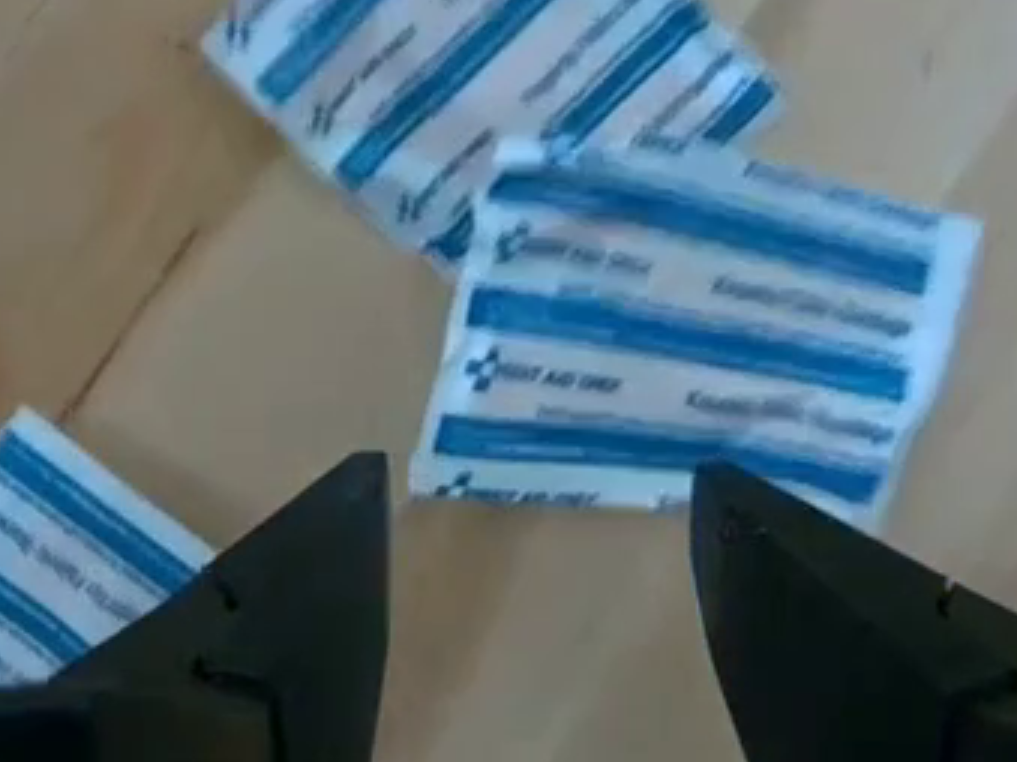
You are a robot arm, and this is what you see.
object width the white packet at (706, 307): 0.05 metres
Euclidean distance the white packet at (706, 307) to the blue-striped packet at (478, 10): 0.06 metres
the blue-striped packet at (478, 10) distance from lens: 0.13 metres
